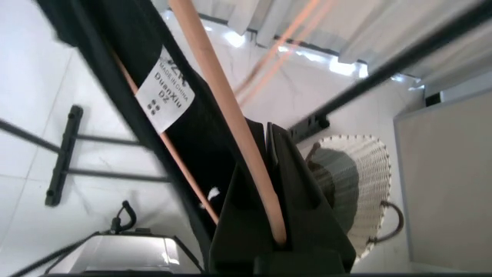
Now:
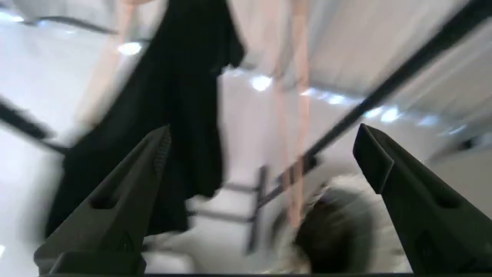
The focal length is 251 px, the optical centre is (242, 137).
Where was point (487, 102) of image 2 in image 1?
[449, 60]
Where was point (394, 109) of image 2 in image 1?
[365, 67]
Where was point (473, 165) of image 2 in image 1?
[436, 121]
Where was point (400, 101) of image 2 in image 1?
[373, 60]
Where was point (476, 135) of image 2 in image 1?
[436, 92]
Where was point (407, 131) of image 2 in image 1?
[377, 90]
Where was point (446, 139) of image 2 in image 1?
[410, 97]
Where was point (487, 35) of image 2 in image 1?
out of view
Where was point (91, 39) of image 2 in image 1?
out of view
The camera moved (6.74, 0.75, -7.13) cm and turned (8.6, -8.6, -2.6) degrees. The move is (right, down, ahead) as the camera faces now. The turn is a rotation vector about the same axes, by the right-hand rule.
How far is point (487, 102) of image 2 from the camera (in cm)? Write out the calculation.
Same point in image 1: (449, 60)
Lens distortion: too large to triangulate
Depth by eye ≈ 129.8 cm
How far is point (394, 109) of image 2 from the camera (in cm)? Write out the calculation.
Same point in image 1: (365, 67)
Lens distortion: small
Without the rotation = (365, 67) rotated by (-8.6, 8.6, 2.6) degrees = (414, 109)
Shift in x = 414 - 394 = 20 px
Pixels from centre = 414 - 242 = 172 px
Depth = (focal length · move right - pixels from centre · move ahead) / shift = (251 · 6.74 - 172 · (-7.13)) / 20 = (1691.74 - (-1226.36)) / 20 = 2918.1 / 20 = 145.9 cm
